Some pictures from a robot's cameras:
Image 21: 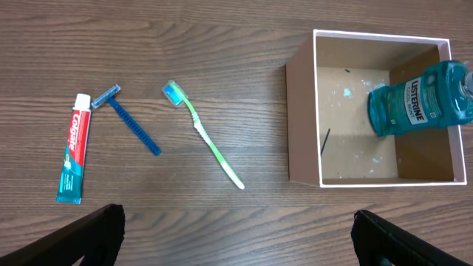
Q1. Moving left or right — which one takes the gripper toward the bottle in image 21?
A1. Right.

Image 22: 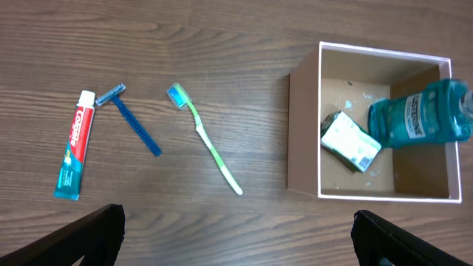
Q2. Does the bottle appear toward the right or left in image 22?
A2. Right.

